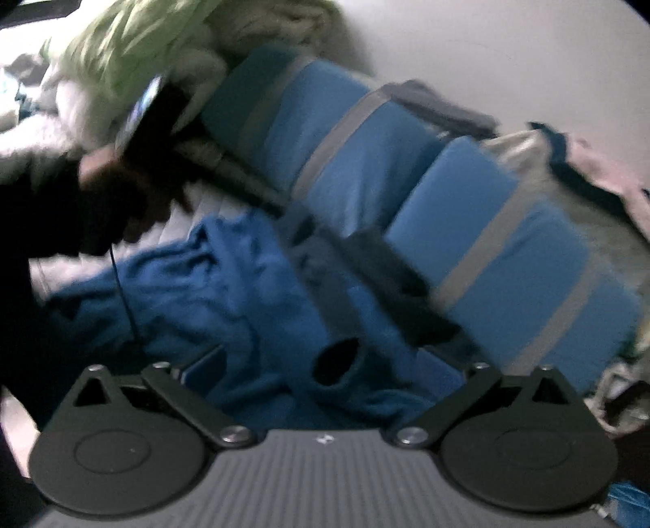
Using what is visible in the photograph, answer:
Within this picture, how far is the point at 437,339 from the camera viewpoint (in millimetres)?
499

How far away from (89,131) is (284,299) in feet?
1.98

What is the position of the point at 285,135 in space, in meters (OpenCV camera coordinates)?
(-0.090, -0.323, 0.623)

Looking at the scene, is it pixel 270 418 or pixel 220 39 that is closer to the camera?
pixel 270 418

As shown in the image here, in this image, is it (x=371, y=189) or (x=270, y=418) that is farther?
(x=371, y=189)

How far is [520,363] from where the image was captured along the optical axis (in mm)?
478

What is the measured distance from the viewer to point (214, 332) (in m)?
0.34

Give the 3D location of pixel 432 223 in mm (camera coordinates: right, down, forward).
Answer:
(204, -104, 542)

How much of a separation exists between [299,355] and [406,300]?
0.21m

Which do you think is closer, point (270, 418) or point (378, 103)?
point (270, 418)

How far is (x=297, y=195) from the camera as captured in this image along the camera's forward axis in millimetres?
656

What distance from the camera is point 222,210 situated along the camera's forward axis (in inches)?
22.56

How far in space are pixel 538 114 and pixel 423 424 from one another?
2.602ft

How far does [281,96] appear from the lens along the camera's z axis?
24.04 inches

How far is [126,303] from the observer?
0.993 feet

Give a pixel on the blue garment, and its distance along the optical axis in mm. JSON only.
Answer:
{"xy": [227, 292], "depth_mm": 406}

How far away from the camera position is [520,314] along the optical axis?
47.0 cm

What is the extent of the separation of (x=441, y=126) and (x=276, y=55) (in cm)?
44.9
